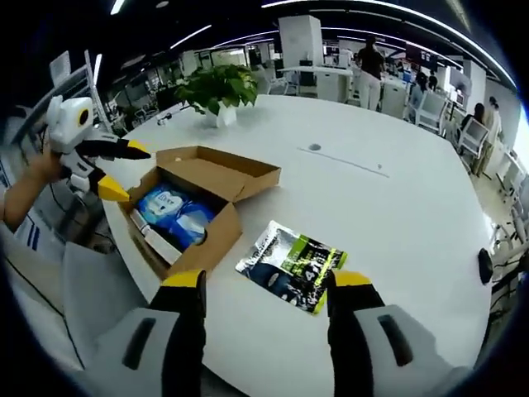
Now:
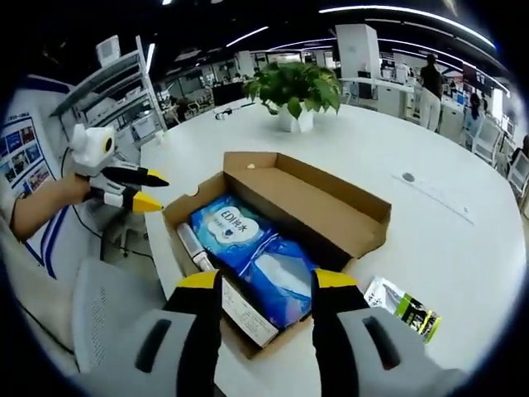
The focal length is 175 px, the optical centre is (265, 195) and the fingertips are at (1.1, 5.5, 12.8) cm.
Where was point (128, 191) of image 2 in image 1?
[95, 174]
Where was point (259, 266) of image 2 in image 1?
[179, 222]
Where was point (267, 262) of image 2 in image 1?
[184, 219]
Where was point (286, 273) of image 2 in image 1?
[194, 222]
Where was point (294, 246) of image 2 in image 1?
[201, 206]
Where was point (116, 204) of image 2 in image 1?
[83, 188]
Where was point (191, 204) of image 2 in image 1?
[137, 194]
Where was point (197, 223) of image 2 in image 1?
[142, 207]
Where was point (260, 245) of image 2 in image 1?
[181, 210]
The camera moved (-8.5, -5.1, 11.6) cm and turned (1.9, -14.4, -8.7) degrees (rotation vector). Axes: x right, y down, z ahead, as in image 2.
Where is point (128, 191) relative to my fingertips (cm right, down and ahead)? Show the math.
Same point in image 1: (95, 174)
Lens distortion: too large to triangulate
Depth ≈ 17.0 cm
Right of the camera ≈ -17.2 cm
Down from the camera ≈ -0.5 cm
Offset = (right, down, depth) - fingertips = (-17.2, -0.5, 17.0) - (1.1, 5.5, 12.8) = (-18.3, -6.0, 4.2) cm
Between the fingers? no
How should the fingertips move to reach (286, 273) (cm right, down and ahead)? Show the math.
Same point in image 1: (194, 222)
Lens distortion: too large to triangulate
Depth ≈ 19.9 cm
Right of the camera ≈ 2.6 cm
Down from the camera ≈ 9.6 cm
Offset = (right, down, depth) - fingertips = (2.6, 9.6, 19.9) - (1.1, 5.5, 12.8) = (1.5, 4.1, 7.1) cm
Between the fingers? no
